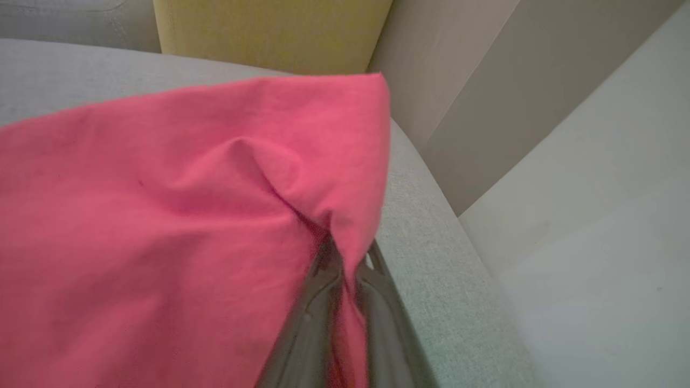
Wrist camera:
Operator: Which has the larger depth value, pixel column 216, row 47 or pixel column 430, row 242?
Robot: pixel column 216, row 47
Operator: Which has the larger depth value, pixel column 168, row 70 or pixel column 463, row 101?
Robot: pixel column 463, row 101
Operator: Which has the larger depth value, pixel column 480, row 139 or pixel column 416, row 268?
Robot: pixel column 480, row 139
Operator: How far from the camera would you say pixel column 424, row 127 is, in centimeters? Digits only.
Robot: 37.0
